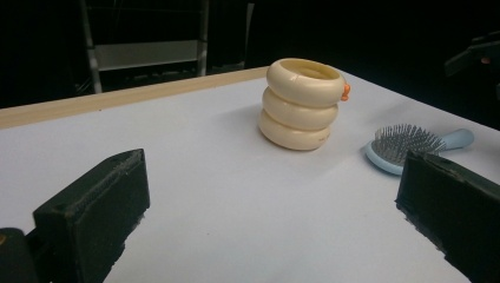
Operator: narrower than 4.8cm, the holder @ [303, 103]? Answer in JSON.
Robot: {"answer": false}
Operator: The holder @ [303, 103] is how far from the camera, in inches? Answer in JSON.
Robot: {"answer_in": 11.9}
